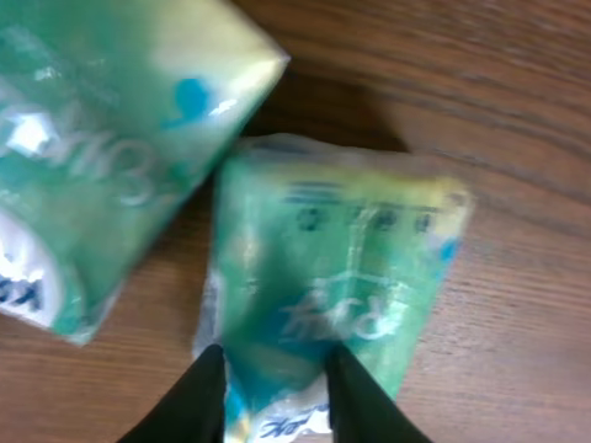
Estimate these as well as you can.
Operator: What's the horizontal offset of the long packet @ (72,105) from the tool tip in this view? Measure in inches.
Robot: left: 1.3
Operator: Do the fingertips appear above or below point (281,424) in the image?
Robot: above
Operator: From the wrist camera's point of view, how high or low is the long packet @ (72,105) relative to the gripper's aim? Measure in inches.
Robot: up: 2.4
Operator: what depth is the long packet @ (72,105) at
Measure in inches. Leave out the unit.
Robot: 2.5
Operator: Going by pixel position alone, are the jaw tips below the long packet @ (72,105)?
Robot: yes
